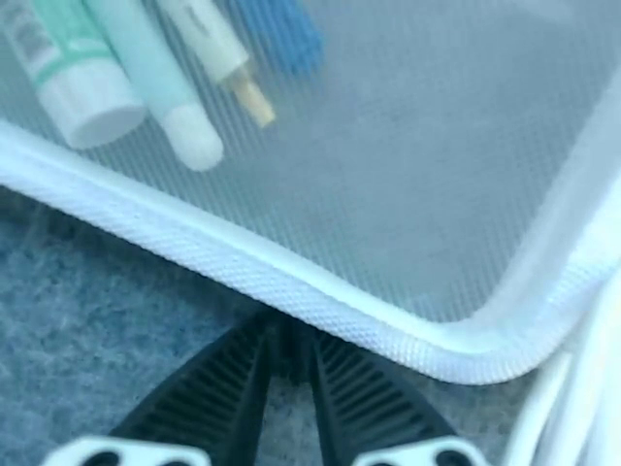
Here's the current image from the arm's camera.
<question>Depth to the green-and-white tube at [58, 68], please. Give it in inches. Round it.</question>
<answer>Along the camera's viewing axis, the green-and-white tube at [58, 68] is 4 inches out.</answer>
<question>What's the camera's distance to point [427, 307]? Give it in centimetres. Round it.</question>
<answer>The estimated depth of point [427, 307] from the camera is 12 centimetres.</answer>
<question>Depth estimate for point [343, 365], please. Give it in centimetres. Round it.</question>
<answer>The range from the camera to point [343, 365] is 10 centimetres.</answer>
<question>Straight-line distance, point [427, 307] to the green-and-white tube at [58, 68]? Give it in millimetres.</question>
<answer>Between point [427, 307] and the green-and-white tube at [58, 68], the distance is 108 millimetres.</answer>
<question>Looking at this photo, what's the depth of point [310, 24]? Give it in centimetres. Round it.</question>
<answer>The z-distance from the camera to point [310, 24] is 11 centimetres.</answer>
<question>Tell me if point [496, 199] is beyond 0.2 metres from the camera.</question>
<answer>No</answer>
